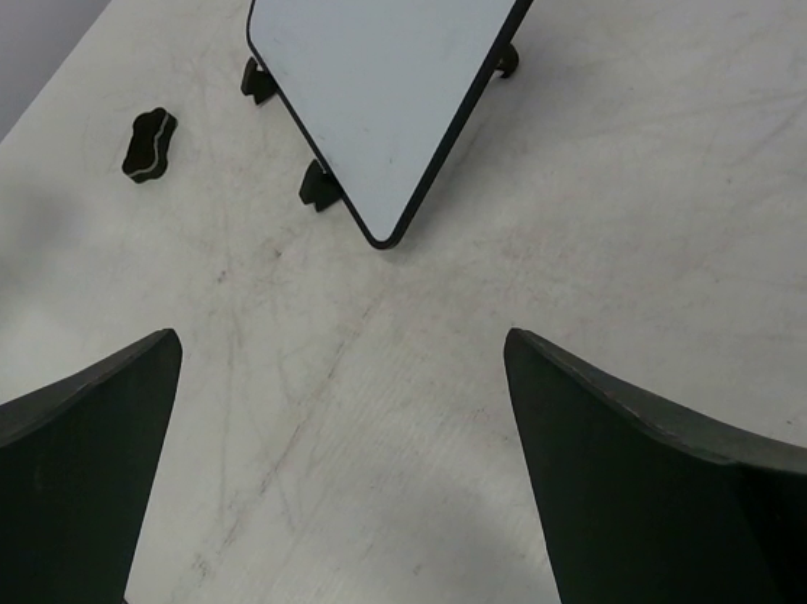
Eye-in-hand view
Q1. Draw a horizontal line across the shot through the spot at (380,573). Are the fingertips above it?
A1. Yes

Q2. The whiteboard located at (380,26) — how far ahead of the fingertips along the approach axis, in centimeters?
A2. Roughly 25 cm

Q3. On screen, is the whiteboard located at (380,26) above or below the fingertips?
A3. Above

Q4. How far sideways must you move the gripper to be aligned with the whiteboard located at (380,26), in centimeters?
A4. Right by 2 cm

